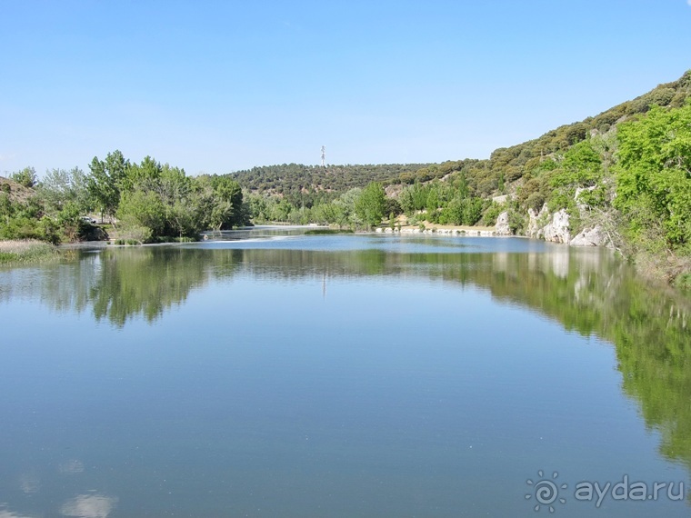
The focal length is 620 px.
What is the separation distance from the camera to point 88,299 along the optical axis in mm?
22641

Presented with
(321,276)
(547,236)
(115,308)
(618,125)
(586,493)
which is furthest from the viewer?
(547,236)

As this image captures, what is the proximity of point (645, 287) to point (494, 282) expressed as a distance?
247 inches

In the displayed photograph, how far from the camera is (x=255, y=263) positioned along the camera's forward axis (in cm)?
3859

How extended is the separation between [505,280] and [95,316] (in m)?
18.3

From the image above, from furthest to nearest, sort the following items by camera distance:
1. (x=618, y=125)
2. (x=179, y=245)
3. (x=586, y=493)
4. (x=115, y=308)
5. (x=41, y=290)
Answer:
(x=179, y=245) > (x=618, y=125) > (x=41, y=290) > (x=115, y=308) > (x=586, y=493)

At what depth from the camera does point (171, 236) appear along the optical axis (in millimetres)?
68375

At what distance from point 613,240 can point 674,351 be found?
2897 centimetres

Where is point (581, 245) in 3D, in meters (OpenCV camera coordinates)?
(22.31, -1.25, 58.94)

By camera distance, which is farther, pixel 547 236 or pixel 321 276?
pixel 547 236

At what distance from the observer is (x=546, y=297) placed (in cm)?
2381

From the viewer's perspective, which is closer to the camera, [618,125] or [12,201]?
[618,125]

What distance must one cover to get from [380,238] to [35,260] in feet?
145

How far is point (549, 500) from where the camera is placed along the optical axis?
735cm

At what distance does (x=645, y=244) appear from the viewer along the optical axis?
2744 centimetres

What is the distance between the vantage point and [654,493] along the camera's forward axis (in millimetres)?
7551

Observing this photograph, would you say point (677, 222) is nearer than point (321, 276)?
Yes

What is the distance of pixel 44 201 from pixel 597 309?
67.0 metres

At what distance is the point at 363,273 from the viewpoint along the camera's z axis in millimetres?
32312

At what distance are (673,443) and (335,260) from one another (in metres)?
32.3

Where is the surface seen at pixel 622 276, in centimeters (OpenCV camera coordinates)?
(1351, 87, 3042)

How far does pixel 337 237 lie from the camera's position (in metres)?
79.4

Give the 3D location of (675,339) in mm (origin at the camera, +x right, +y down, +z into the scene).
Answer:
(8535, 2084, 16141)
